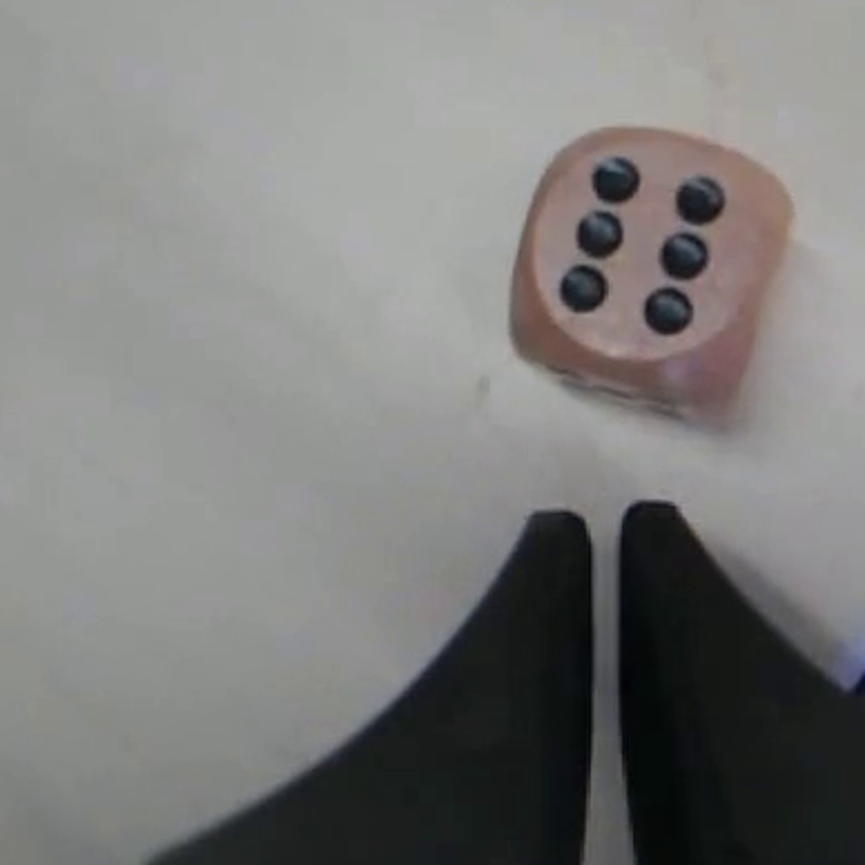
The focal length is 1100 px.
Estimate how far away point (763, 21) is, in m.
0.158
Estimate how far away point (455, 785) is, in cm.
6.4
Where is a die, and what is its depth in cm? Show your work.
Pixel: (654, 244)
Endpoints: (604, 390), (687, 136)
Size in pixels = sqrt((687 - 604)^2 + (390 - 136)^2) = 267 px
True size ≈ 3.1 cm
Distance from the camera = focal length * true size / size in pixels = 1100 * 3.1 / 267 = 12.8 cm
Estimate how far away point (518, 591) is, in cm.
9.5
